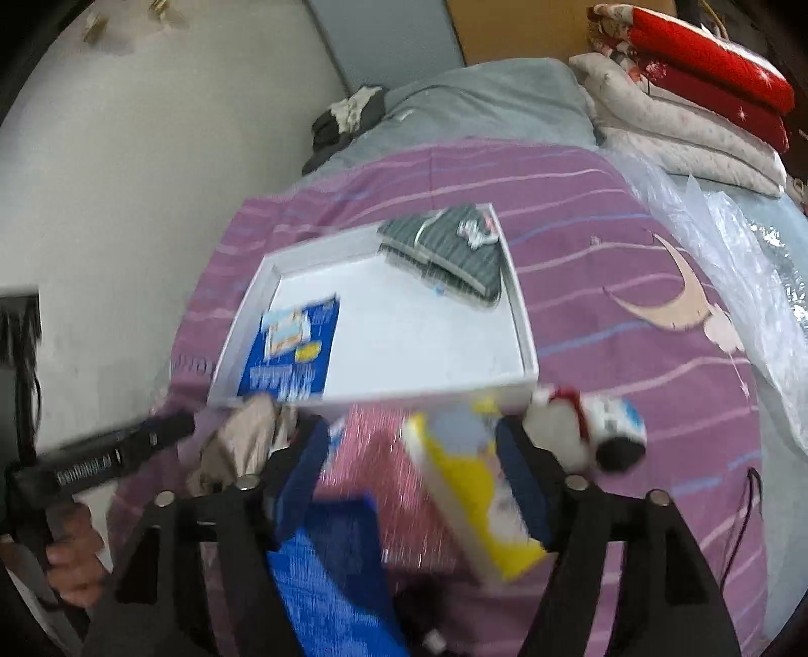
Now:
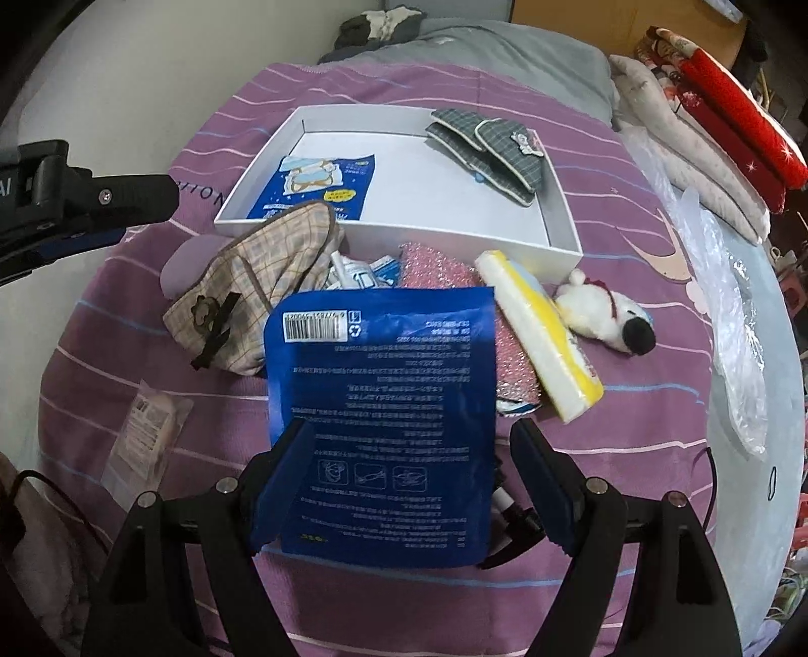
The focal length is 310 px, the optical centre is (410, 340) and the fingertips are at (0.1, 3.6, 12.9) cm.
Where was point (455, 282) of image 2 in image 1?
[378, 451]
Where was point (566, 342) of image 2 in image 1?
[490, 520]
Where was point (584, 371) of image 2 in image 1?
[517, 541]
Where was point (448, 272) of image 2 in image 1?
[372, 440]
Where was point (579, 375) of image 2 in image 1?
[507, 553]
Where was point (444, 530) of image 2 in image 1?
out of view
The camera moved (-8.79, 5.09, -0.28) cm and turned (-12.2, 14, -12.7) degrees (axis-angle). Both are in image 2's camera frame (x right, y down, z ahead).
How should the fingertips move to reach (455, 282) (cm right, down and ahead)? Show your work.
In image 1: (378, 451)
Lens distortion: small
Without the rotation = (378, 451) rotated by (12.2, -14, 12.7) degrees = (285, 368)
Disparity in x = 285 - 455 = -170 px
Pixels from centre = 285 - 410 = -125 px
Depth = (focal length × move right - pixels from centre × move ahead) / disparity = (310 × (-8.79) - (-125) × (-0.28)) / (-170) = (-2724.9 - 35) / (-170) = -2759.9 / (-170) = 16.2 cm
Right of the camera = (x - centre x) × depth / focal length = (455 - 410) × 16.2 / 310 = 2.4 cm
Down from the camera = (y - centre y) × depth / focal length = (282 - 340) × 16.2 / 310 = -3.0 cm
From the fingertips = (right, down, depth) - fingertips = (2.4, -3.0, 16.2) - (0.1, 3.6, 12.9) = (2.3, -6.6, 3.3) cm
Would the fingertips close on that exact spot? no
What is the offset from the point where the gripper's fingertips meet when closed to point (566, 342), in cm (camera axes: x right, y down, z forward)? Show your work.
In image 1: (490, 520)
Lens distortion: large, but it mostly cancels out here
Without the rotation = (490, 520) rotated by (12.2, -14, 12.7) degrees = (379, 442)
Disparity in x = 379 - 566 = -187 px
Pixels from centre = 379 - 410 = -31 px
Depth = (focal length × move right - pixels from centre × move ahead) / disparity = (310 × (-8.79) - (-31) × (-0.28)) / (-187) = (-2724.9 - 8.68) / (-187) = -2733.58 / (-187) = 14.6 cm
Right of the camera ≈ 8.1 cm
Down from the camera ≈ 0.1 cm
From the fingertips = (right, down, depth) - fingertips = (8.1, 0.1, 14.6) - (0.1, 3.6, 12.9) = (8.0, -3.5, 1.7) cm
Would the fingertips close on that exact spot? no
